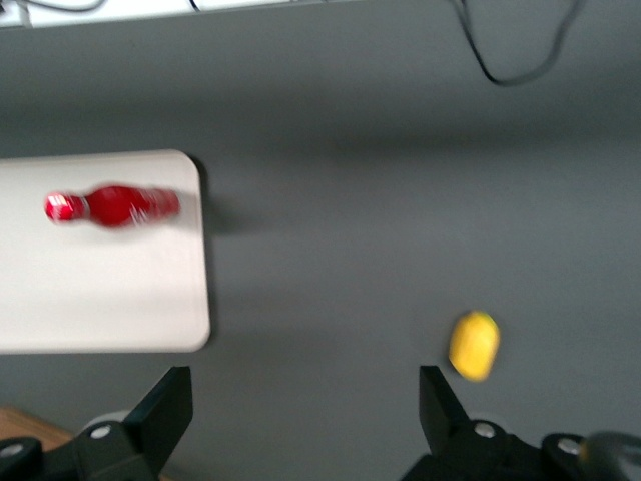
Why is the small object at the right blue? It isn't blue; the small object at the right is yellow.
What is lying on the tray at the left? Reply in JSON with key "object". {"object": "red bottle"}
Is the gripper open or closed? Open, jaws wide apart
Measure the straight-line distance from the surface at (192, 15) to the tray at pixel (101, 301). Somewhere around 39.9 centimeters.
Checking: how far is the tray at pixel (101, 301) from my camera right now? I'd say 52.9 centimeters.
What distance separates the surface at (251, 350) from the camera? 52.6 centimeters from the camera.
